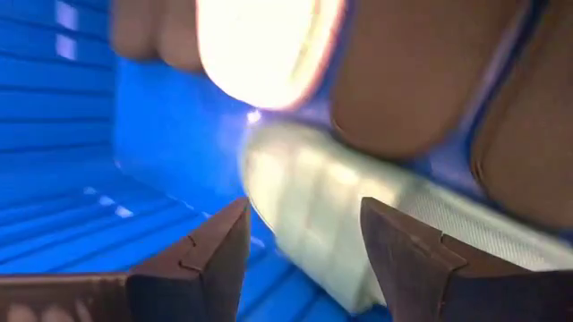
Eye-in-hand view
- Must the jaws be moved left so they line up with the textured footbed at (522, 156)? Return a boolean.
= False
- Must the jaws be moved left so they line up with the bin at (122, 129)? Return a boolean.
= True
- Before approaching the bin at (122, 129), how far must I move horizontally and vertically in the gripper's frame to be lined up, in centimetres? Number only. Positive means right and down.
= [-22.6, 4.2]
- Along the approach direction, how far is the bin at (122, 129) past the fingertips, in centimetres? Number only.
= 27.8
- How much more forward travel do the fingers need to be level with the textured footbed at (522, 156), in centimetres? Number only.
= 5.2
